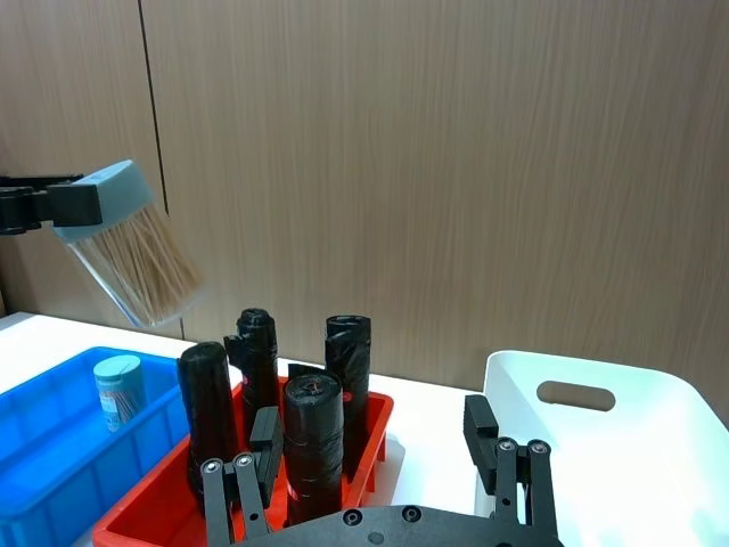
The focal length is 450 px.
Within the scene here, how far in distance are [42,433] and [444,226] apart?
0.526m

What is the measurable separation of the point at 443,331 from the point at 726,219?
327mm

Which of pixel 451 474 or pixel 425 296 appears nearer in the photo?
pixel 451 474

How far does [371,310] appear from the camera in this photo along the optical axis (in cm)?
62.5

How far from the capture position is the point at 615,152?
1.522ft

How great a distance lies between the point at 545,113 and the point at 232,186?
41.1cm

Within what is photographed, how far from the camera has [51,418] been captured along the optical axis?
0.516 meters

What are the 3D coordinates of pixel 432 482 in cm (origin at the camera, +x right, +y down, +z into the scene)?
(7.2, 21.6, 46.2)

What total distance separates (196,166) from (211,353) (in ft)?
1.195

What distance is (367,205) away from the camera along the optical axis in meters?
0.580

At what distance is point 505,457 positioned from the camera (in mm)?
139

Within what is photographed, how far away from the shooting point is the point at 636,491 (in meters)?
0.429

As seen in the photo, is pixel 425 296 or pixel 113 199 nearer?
pixel 113 199

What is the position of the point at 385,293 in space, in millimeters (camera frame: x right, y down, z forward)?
(31, 26, 610)

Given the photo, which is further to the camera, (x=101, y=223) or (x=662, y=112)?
(x=662, y=112)

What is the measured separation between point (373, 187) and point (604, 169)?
262 millimetres

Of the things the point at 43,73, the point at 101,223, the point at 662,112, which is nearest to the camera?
the point at 101,223

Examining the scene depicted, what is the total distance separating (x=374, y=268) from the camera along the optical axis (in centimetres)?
60.4

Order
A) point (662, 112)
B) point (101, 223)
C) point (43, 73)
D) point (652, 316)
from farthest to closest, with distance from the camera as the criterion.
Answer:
point (43, 73), point (652, 316), point (662, 112), point (101, 223)

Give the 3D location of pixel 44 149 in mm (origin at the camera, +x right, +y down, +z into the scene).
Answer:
(-506, -198, 708)

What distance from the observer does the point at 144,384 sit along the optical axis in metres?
0.524

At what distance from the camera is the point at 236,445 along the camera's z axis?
40.8cm

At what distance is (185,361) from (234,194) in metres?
0.331
